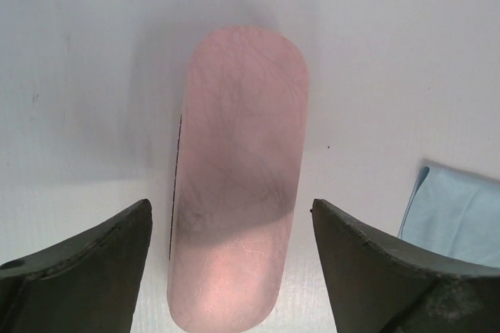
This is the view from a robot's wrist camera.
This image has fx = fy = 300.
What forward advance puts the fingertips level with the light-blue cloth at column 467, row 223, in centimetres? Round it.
2 cm
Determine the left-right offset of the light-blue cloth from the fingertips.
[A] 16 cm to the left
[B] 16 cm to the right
[B]
